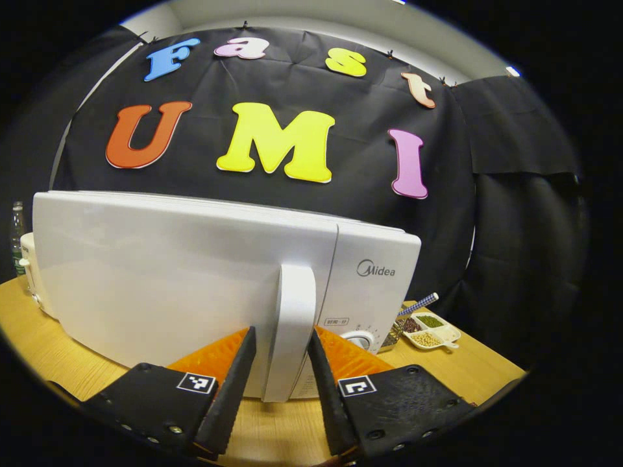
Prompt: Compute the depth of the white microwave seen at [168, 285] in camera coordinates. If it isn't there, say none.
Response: Approx. 11.4 centimeters

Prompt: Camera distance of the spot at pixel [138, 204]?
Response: Approx. 10.3 centimeters

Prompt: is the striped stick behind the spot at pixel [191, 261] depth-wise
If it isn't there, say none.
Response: Yes

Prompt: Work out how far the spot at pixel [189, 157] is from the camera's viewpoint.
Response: Approx. 48.8 centimeters

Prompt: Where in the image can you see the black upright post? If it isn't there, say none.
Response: none

